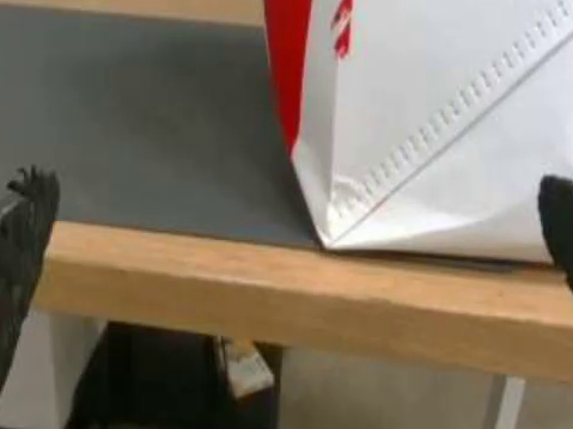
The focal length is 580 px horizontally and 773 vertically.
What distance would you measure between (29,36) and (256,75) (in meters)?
0.239

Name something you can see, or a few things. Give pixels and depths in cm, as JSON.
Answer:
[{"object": "bag", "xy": [541, 0], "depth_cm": 25.5}]

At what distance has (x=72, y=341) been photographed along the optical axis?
3.986ft

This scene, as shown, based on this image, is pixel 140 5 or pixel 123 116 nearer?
pixel 123 116

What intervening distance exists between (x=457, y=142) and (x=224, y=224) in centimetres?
12.2

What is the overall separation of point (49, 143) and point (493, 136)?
10.59 inches

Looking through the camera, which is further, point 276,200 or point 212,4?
point 212,4

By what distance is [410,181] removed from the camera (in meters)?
0.282

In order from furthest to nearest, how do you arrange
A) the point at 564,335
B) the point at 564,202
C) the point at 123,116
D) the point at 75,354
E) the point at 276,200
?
1. the point at 75,354
2. the point at 123,116
3. the point at 276,200
4. the point at 564,335
5. the point at 564,202

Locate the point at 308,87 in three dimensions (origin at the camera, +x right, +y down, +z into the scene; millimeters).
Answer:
(10, -46, 282)

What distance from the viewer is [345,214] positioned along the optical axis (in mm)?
289

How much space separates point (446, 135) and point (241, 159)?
14.4 centimetres

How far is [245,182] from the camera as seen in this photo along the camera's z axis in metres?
0.350

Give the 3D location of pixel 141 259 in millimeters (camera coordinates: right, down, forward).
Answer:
(-71, 17, 281)

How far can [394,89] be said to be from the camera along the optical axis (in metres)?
0.271

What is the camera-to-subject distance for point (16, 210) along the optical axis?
10.8 cm

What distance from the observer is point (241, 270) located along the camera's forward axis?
27.9cm

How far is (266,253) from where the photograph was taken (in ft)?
0.958
